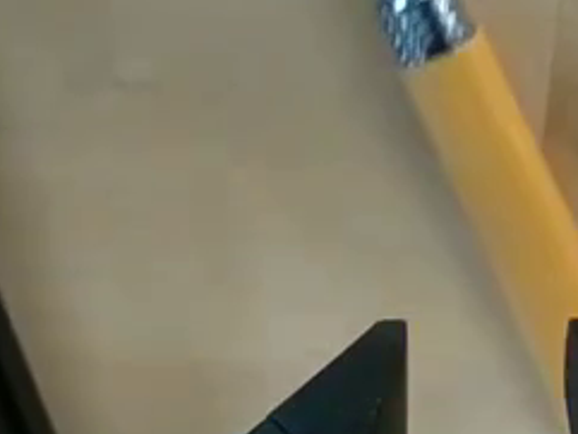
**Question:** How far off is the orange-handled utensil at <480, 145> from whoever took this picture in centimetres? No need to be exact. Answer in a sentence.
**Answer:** In this image, the depth of the orange-handled utensil at <480, 145> is roughly 12 centimetres.

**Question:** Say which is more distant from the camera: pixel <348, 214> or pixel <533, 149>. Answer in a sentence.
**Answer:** Ranking pixel <348, 214> and pixel <533, 149> by depth, the farther comes out as pixel <348, 214>.

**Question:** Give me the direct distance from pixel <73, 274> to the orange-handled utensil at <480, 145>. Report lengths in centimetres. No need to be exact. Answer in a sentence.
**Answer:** The actual distance between pixel <73, 274> and the orange-handled utensil at <480, 145> is close to 9 centimetres.

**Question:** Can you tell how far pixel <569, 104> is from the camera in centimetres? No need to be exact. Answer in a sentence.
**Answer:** The distance from the camera to pixel <569, 104> comes out to 12 centimetres.

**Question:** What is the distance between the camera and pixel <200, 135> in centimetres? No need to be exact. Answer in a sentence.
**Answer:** The z-distance from the camera to pixel <200, 135> is 14 centimetres.

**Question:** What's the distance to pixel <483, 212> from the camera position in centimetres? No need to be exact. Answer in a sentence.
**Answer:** Pixel <483, 212> is at a depth of 12 centimetres.

